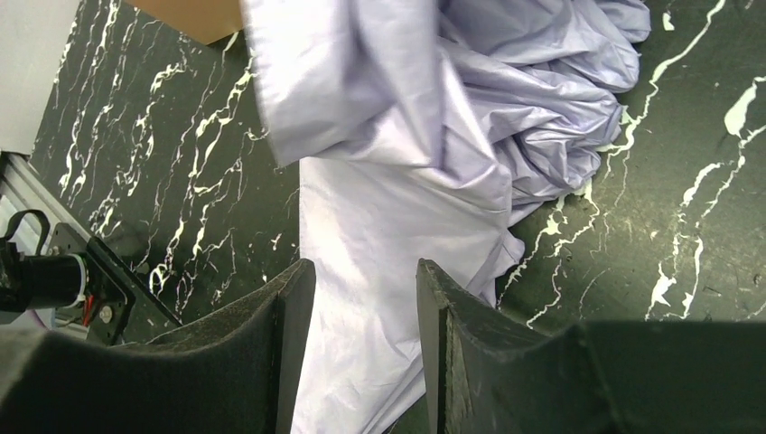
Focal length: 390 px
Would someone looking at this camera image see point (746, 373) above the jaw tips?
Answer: no
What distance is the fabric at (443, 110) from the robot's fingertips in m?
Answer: roughly 0.065 m
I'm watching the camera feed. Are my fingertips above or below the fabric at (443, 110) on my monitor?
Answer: below
